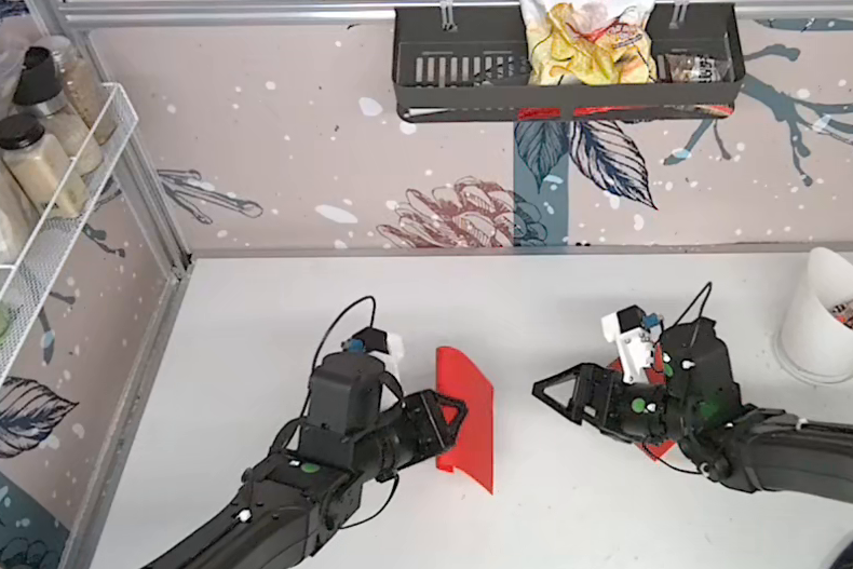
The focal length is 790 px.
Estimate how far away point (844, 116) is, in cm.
113.5
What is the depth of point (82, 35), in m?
0.968
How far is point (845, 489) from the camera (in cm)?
60.3
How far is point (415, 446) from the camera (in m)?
0.785
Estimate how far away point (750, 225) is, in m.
1.250
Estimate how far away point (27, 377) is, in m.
0.926
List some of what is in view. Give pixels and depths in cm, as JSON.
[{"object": "black wire basket", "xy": [451, 64], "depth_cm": 95.6}]
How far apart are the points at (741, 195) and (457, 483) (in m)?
0.663
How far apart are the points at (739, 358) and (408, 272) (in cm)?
53.3
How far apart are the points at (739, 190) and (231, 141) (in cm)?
76.3
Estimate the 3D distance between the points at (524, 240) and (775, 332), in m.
0.418
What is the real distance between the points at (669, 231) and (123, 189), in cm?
82.9
